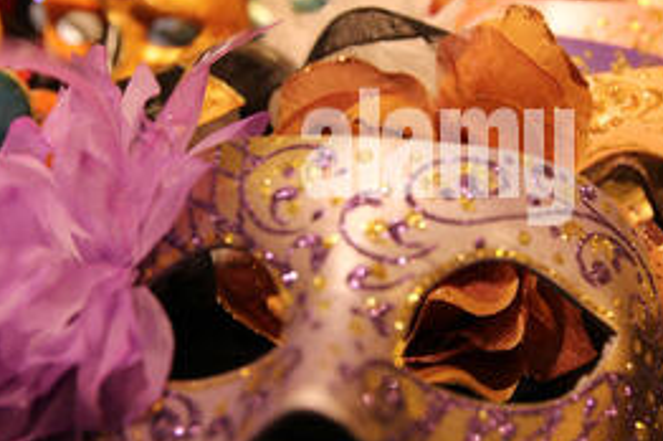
Q1. How long is the orange fabric flower at pixel column 461, row 79, as best you can tell (cm)? Round it. Number only.
A1. 11

Q2. How far back from the lens is the gold glitter mask at pixel column 375, row 320 (cm)? Round it. Number only.
A2. 56

Q3. I want to know how far the orange fabric flower at pixel column 461, row 79 is from the camera. (Unit: cm) Round it. Number only.
A3. 63

